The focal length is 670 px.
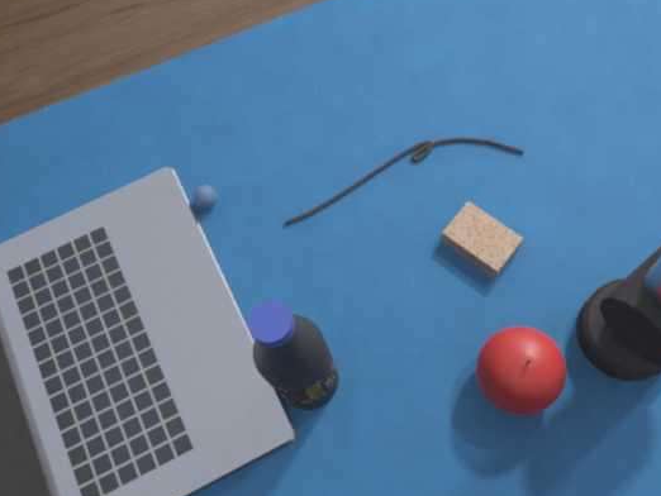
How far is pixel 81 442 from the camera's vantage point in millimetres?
661

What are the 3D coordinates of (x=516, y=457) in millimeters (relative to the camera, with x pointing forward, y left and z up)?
(631, -176, -199)

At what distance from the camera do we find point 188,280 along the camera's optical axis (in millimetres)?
712

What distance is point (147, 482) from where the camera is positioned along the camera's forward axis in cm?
64.1

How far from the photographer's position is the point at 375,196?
74.1 cm

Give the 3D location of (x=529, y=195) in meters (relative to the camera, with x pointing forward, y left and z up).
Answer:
(0.726, -0.218, 0.057)

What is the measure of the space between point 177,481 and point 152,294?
0.19 meters

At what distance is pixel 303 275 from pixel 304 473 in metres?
0.20

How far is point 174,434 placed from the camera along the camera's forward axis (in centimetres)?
65.4

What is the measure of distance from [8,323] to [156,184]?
21.1cm

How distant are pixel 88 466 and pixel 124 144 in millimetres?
359

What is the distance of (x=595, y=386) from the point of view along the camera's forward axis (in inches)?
25.50

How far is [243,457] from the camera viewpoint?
0.64 meters

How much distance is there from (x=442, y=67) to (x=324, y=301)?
31.8cm

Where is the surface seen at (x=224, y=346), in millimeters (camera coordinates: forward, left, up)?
(683, 107, -99)

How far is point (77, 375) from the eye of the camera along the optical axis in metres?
0.68

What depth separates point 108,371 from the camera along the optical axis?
0.68 m
